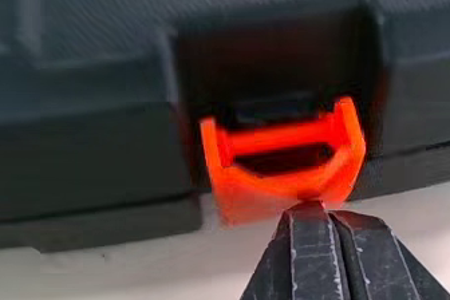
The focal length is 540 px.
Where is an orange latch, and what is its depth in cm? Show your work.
Location: (251, 194)
Endpoints: (209, 173), (364, 142)
Apparent span = √((364 − 209)² + (173 − 142)²) = 158 px
True span ≈ 2.8 cm
Depth = focal length × true span ÷ apparent span = 540 × 2.8 ÷ 158 = 9.6 cm
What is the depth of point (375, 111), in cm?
9.6
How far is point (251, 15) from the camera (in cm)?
8.4
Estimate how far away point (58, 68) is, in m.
0.078
